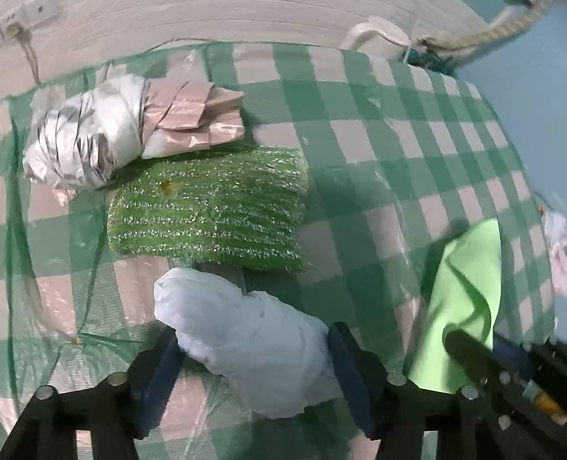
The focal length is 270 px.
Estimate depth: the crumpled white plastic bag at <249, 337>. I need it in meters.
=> 0.097 m
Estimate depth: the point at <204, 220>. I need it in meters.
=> 0.127 m
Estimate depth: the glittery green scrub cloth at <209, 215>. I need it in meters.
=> 0.128 m
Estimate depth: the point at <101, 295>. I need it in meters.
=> 0.112 m
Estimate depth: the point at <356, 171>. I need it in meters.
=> 0.180 m
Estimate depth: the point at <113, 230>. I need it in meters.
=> 0.114 m
